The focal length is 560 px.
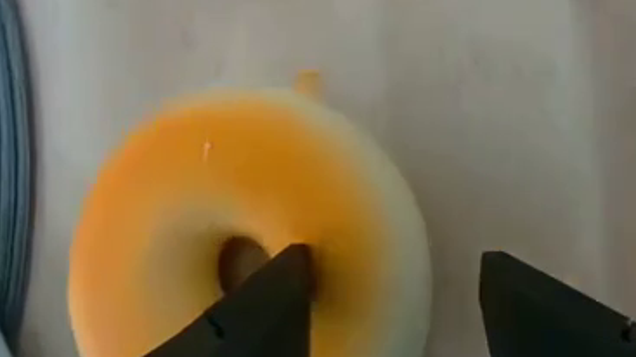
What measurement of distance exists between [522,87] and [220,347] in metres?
0.101

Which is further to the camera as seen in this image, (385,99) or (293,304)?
(385,99)

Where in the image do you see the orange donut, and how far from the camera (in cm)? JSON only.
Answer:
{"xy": [191, 233], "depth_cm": 12.7}

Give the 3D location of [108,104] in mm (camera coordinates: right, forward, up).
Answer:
(-60, 165, 21)

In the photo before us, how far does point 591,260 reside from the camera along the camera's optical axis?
0.128 m

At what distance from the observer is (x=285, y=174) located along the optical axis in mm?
120

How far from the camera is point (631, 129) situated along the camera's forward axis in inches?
5.00

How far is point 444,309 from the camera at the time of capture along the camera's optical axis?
13.6 cm

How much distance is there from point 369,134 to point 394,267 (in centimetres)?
4.3

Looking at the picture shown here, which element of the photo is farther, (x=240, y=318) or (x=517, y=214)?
(x=517, y=214)

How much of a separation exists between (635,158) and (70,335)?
0.157 meters

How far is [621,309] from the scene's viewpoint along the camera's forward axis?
12.5 centimetres

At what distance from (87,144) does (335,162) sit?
86mm

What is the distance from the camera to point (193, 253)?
12.8cm

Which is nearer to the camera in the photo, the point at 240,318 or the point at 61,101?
the point at 240,318

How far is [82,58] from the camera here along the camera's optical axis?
0.169 metres

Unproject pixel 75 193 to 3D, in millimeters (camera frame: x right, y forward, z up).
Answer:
(-70, 166, -4)

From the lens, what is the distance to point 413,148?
14.1 centimetres
